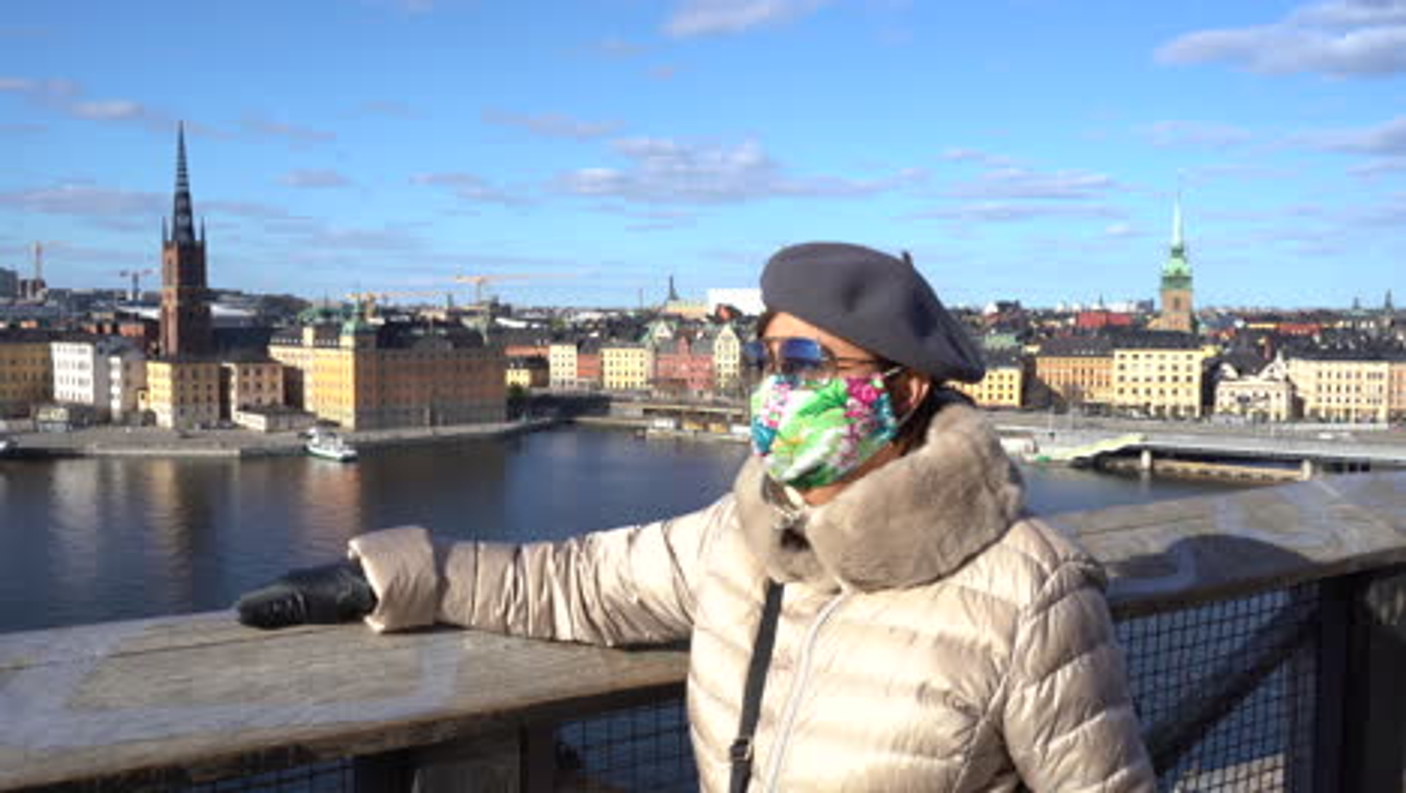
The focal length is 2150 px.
Prompt: Quick one: depth of the jacket sleeve at <545, 581>? Round it.
Response: 9 ft

